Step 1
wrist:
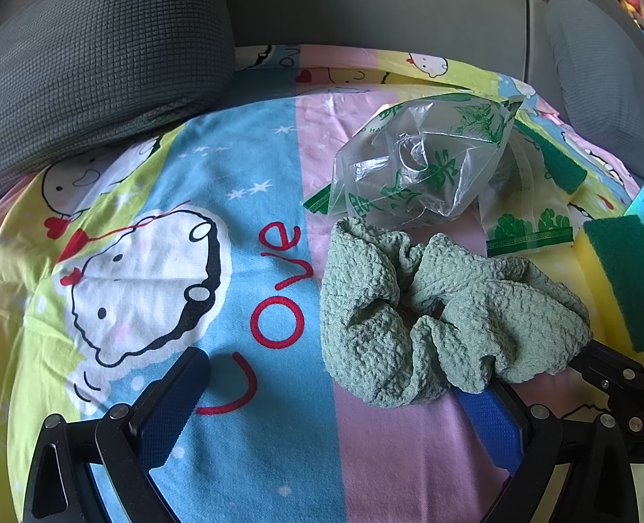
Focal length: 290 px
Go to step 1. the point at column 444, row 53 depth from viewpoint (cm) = 37.3
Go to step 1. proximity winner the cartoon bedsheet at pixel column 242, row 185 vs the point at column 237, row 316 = point at column 237, row 316
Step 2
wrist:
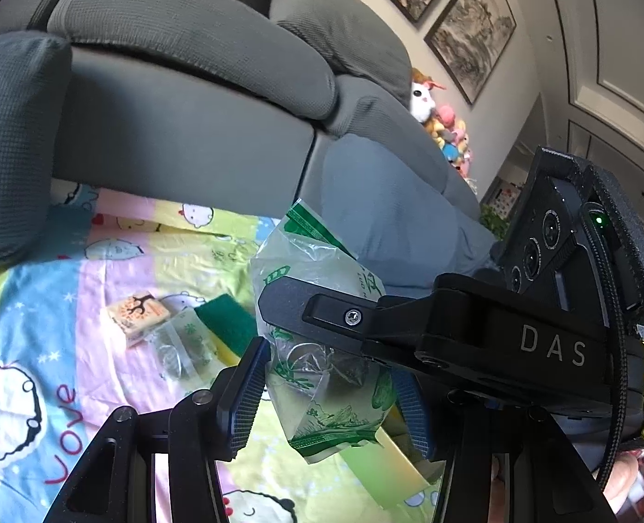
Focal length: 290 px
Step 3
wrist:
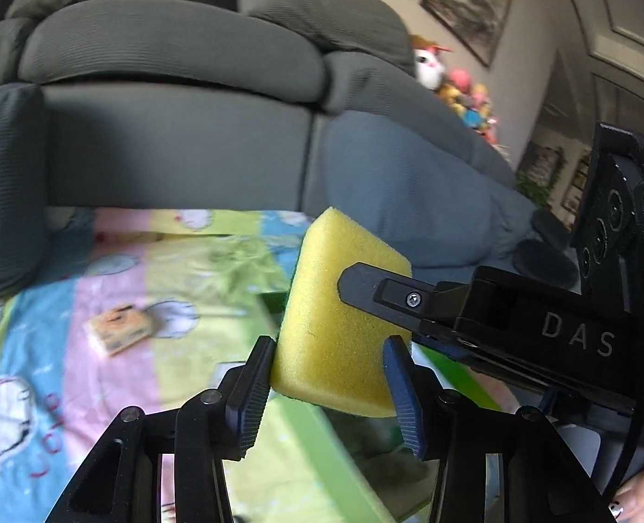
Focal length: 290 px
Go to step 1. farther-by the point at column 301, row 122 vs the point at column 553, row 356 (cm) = 18.6
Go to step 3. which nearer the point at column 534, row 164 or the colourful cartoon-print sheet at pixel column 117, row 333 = colourful cartoon-print sheet at pixel column 117, row 333
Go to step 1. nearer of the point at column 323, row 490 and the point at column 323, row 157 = point at column 323, row 490
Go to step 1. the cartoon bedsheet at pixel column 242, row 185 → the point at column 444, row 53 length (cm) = 46.1
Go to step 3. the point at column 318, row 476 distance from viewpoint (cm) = 20.6
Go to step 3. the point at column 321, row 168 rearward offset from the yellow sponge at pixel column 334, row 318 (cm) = 55.0
